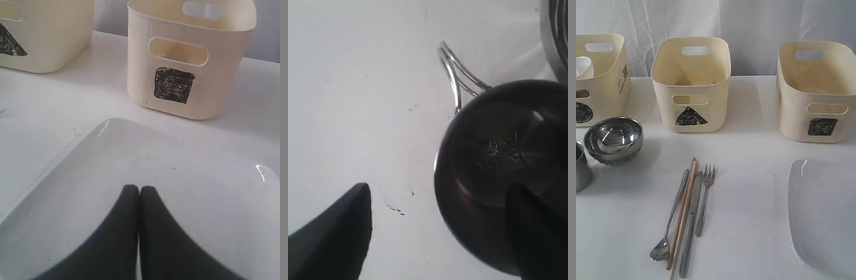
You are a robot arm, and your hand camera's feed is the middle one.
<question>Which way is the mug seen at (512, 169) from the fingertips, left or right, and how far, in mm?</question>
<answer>Right: 51 mm</answer>
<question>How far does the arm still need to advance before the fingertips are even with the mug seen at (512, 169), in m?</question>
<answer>About 0.072 m</answer>
